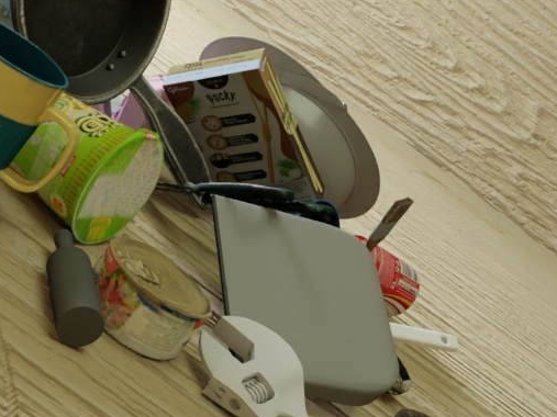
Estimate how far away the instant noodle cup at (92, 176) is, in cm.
77.9
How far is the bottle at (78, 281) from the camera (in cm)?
66.1
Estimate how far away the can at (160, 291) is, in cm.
69.8
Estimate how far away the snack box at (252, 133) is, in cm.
101.4
